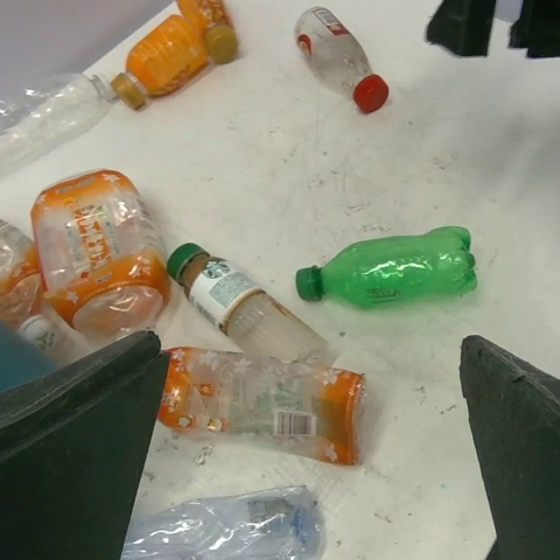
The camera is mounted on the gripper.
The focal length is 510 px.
I need the width of the green bottle at (392, 268). (in centimeters) No need to be exact.
Answer: roughly 6 centimetres
Which is farther out, the crushed orange bottle at (169, 57) or the green bottle at (392, 268)?
Answer: the crushed orange bottle
Distance between the crushed orange bottle at (169, 57) and the orange label at (93, 203) please
(in centimeters) No need to be exact.
Answer: roughly 24 centimetres
The crushed orange bottle at (169, 57) length? (in centimeters) No need to be exact.
Answer: roughly 12 centimetres
Compute the real length of the green bottle at (392, 268). (in centimeters) No need to be exact.
Answer: roughly 16 centimetres
